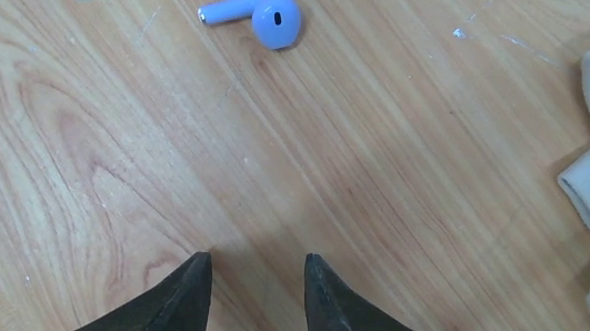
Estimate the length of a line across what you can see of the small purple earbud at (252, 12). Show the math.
Real size ≈ 2.7 cm
Edges: (223, 1), (299, 30)
Size in pixels = √((299 - 223)² + (30 - 1)²) = 81 px
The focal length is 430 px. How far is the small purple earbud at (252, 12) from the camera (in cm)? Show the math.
Depth = focal length × real size / size in pixels = 430 × 2.7 / 81 = 14.3 cm
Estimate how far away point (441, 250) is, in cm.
15.1
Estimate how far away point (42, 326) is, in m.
0.158
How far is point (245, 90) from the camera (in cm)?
14.7
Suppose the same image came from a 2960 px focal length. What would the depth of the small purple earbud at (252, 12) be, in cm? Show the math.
Depth = focal length × real size / size in pixels = 2960 × 2.7 / 81 = 98.7 cm
